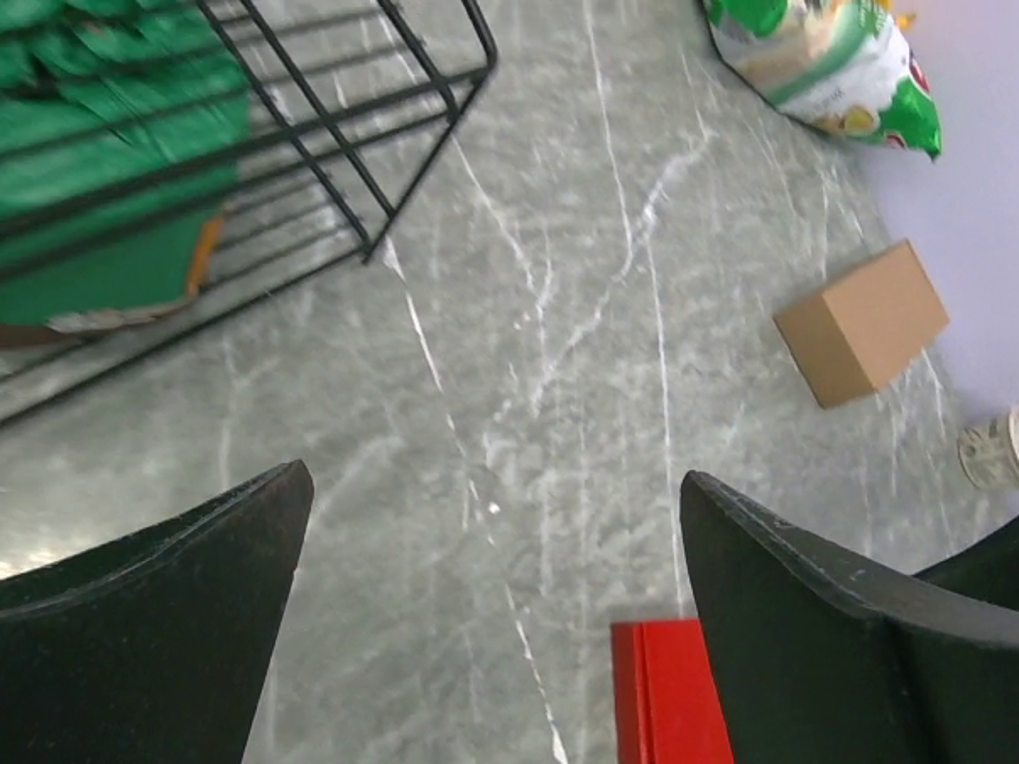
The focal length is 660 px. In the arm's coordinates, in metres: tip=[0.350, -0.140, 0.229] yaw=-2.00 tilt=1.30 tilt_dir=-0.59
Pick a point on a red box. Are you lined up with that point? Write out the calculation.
Red box: at (676, 758)
Spot straight below the gripper: (290, 575)
Gap right in the image ≈ 0.223 m
Gap up in the image ≈ -0.089 m
Image right, in the arm's axes = (cos(yaw), sin(yaw)) = (cos(-2.00), sin(-2.00)) = (-0.416, -0.909)
Image up, in the arm's axes = (-sin(yaw), cos(yaw)) = (0.909, -0.416)
Move = gap right × image right + gap up × image up = 0.223 × (-0.416, -0.909) + (-0.089) × (0.909, -0.416) = (-0.174, -0.166) m
Goal = tip + move = (0.350, -0.140) + (-0.174, -0.166) = (0.176, -0.306) m
Distance to move = √((-0.174)² + (-0.166)²) = 0.240 m
Lined up (within 0.02 m)? 0.240 ≥ 0.02, so no
